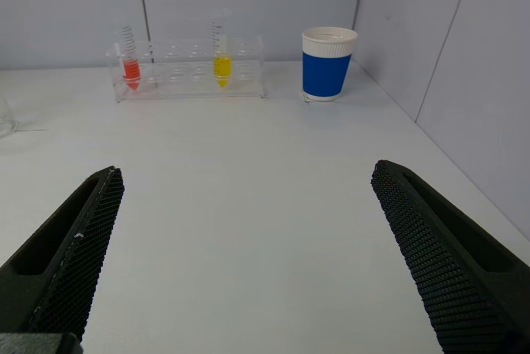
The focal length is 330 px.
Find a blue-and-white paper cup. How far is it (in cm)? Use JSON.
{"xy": [329, 41], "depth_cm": 44.3}
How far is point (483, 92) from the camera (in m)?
0.32
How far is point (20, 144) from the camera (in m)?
0.43
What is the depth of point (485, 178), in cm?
32.5
